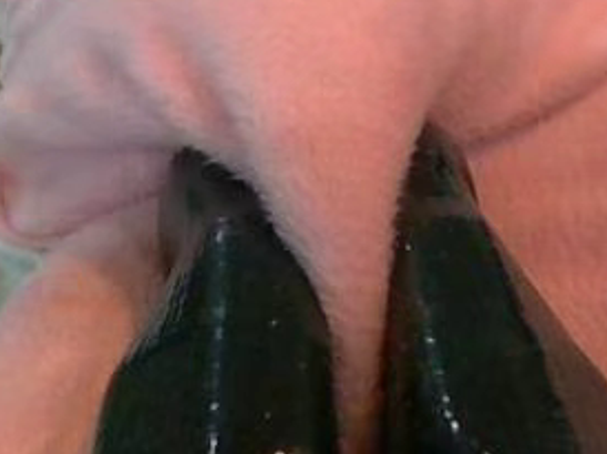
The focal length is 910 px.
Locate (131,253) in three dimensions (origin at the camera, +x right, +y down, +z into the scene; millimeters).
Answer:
(-19, 3, 101)

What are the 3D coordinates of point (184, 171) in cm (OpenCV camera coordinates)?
(-1.1, -0.5, 8.3)

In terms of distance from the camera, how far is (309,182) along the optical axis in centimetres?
7.0

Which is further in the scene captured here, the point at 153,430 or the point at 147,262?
the point at 147,262

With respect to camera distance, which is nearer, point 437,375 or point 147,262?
point 437,375

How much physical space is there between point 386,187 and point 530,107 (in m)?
0.043

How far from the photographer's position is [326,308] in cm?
6.8

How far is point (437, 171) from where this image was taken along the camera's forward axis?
0.258 ft

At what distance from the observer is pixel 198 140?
8.2 centimetres

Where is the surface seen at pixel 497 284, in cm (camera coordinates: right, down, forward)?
(1.4, 0.4, 6.8)

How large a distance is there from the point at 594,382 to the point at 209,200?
3.3cm

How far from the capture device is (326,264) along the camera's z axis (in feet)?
0.223

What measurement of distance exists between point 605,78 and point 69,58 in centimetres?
6.5

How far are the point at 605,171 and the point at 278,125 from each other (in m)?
0.050

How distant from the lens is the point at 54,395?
84 mm

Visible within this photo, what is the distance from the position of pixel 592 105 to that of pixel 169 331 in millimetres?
67

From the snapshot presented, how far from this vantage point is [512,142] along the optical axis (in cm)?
10.8

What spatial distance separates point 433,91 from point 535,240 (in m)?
0.025

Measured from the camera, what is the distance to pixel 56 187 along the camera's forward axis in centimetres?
11.3

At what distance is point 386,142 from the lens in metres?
0.073
